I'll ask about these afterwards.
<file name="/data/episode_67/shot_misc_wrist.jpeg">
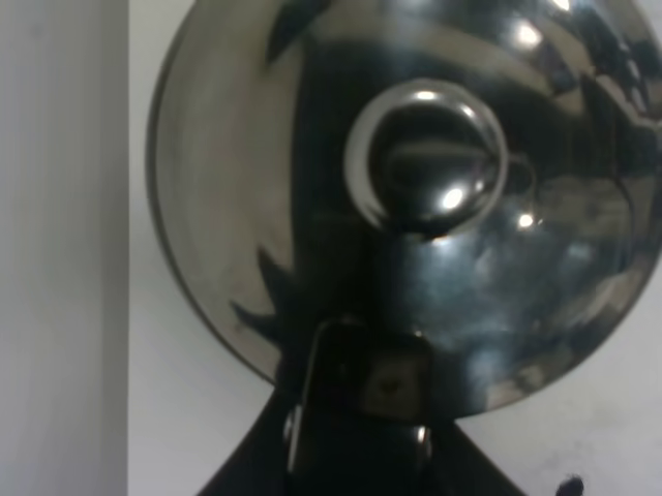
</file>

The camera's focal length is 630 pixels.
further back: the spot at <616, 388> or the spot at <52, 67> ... spot at <52, 67>
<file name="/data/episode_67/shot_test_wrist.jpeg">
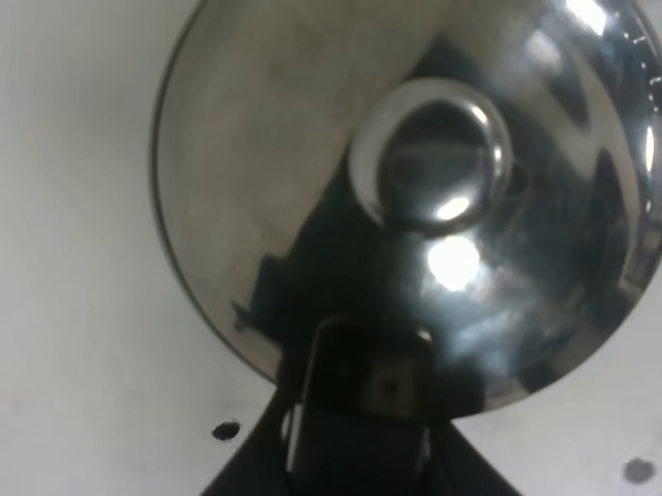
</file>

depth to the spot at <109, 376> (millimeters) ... 281
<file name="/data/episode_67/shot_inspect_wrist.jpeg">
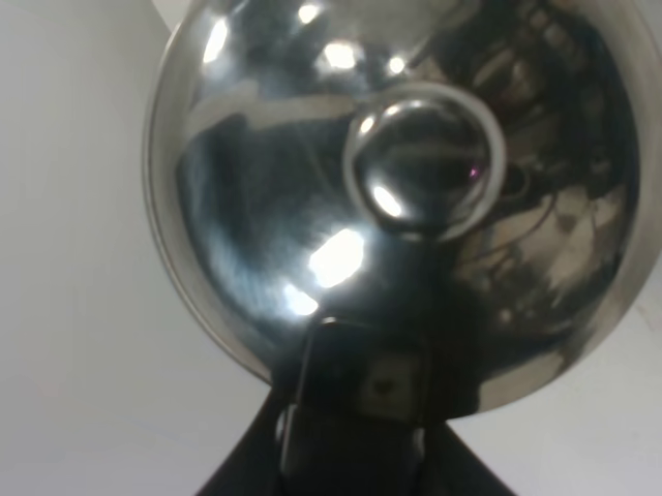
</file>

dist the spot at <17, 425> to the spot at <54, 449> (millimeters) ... 25
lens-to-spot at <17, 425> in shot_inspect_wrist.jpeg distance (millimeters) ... 362
